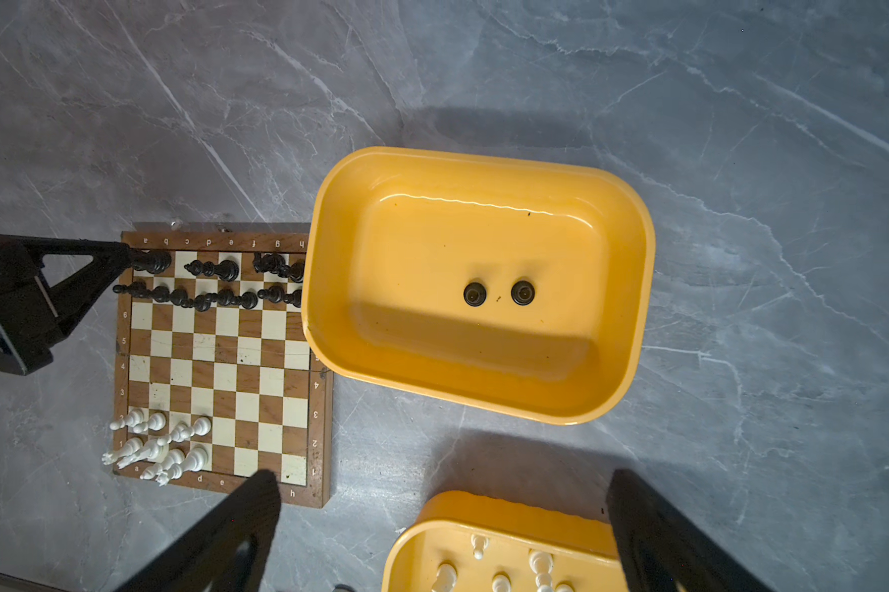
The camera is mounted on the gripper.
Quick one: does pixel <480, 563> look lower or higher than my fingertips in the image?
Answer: Lower.
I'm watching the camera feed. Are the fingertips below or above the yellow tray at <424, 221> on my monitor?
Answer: Below.
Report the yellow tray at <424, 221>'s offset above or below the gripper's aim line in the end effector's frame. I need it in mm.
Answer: Up 2 mm.
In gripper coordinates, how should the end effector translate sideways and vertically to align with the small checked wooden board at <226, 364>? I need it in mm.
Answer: Left 208 mm; down 121 mm.
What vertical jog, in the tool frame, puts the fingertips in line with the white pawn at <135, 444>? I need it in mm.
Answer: Down 195 mm.
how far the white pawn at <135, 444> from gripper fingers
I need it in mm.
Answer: Around 407 mm.
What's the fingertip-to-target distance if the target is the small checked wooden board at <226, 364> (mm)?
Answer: Around 319 mm.
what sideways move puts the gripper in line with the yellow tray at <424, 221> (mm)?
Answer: Left 12 mm.
